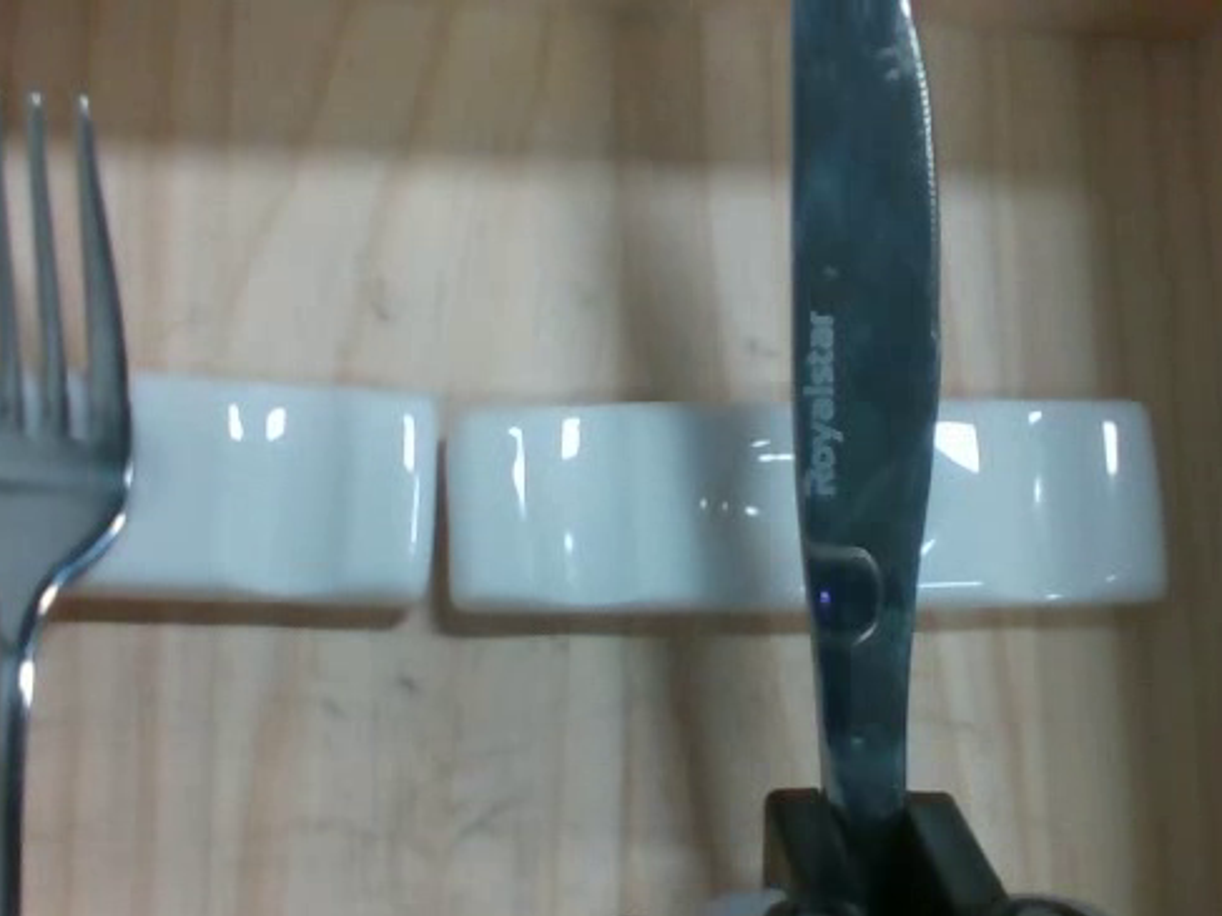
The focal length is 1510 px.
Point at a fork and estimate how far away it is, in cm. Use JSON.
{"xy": [26, 503], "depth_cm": 22.2}
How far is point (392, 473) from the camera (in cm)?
23.3
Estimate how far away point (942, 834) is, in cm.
16.3
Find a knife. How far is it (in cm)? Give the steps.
Position in the image: (859, 377)
Edge pixels: (794, 435), (934, 435)
Size in pixels = 934 - 794 = 140 px
Actual size ≈ 1.5 cm
Depth = focal length * actual size / size in pixels = 1510 * 1.5 / 140 = 16.2 cm
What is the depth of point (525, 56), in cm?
26.0
